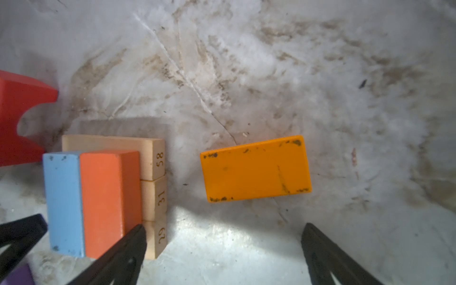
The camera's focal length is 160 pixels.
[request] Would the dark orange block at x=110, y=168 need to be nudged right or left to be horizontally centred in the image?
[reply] Right.
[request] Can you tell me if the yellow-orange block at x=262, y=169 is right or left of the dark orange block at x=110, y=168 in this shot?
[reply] Right.
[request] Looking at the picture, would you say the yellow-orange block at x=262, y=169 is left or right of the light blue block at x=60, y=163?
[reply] Right.
